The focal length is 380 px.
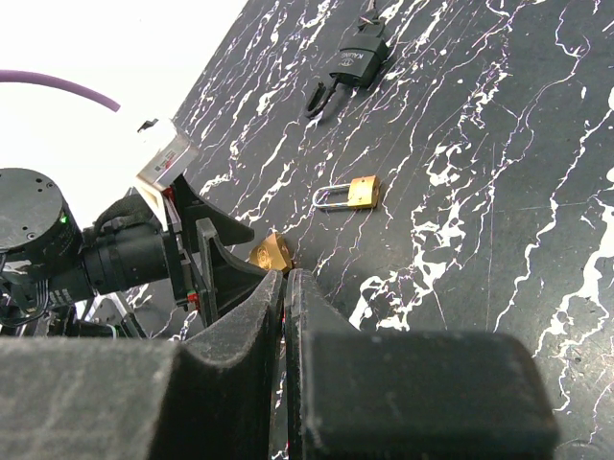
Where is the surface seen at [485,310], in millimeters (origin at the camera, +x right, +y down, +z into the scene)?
(123, 53, 258)

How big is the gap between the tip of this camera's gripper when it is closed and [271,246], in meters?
0.240

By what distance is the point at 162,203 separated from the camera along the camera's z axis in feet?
0.888

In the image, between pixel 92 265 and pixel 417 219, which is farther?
pixel 417 219

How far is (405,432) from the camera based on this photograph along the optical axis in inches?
1.15

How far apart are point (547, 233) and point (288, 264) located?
22.0 centimetres

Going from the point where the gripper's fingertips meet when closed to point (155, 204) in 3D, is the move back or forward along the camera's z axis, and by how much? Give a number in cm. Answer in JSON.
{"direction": "forward", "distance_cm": 12.3}

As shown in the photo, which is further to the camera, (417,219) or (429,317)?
(417,219)

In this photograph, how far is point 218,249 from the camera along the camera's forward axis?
0.275 m

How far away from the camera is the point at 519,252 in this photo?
0.853 feet

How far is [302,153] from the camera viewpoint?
444 mm

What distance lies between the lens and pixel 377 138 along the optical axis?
38.3 centimetres

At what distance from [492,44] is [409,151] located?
12.4 centimetres

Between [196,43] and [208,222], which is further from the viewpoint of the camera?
[196,43]

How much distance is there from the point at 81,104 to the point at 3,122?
0.115 metres

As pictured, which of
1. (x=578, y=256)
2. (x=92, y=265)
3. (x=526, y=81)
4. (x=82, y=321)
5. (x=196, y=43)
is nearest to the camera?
(x=578, y=256)

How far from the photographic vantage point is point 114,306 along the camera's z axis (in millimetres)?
565

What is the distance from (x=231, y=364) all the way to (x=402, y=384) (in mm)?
22

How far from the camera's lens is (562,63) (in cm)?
29.6

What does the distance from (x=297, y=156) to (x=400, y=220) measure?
0.559 ft

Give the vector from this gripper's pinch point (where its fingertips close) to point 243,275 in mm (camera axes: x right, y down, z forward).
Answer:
(-45, 18, 161)

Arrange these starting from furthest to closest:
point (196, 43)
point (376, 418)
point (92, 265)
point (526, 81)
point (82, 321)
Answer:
point (196, 43) > point (82, 321) > point (526, 81) > point (92, 265) > point (376, 418)

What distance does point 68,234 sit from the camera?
24.3 centimetres

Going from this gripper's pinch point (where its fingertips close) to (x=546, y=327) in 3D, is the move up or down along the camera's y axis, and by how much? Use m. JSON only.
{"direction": "down", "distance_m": 0.042}

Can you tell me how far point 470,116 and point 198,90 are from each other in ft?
1.763

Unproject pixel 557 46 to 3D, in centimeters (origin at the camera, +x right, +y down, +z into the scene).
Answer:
(20.4, -15.3, 30.4)

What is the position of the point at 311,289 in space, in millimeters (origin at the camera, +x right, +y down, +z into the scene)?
(1, 17, 115)
